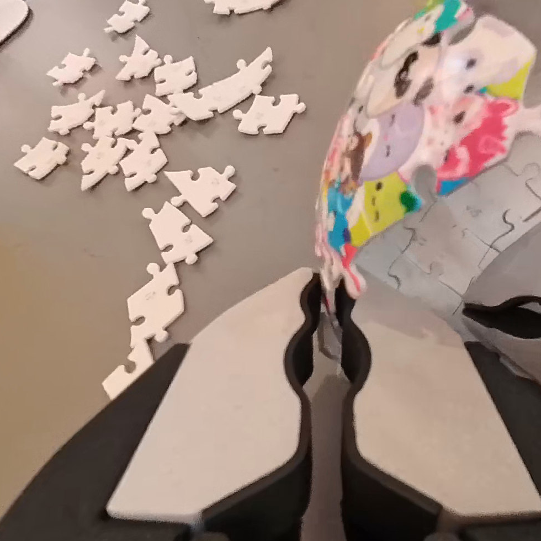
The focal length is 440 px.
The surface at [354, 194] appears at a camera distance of 8.9 centimetres.
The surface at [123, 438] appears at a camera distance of 7.6 centimetres.
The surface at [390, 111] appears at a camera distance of 8.3 centimetres.
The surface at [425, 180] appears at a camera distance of 7.5 centimetres.
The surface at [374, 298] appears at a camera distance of 10.7 centimetres.
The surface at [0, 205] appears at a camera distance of 29.7 centimetres.
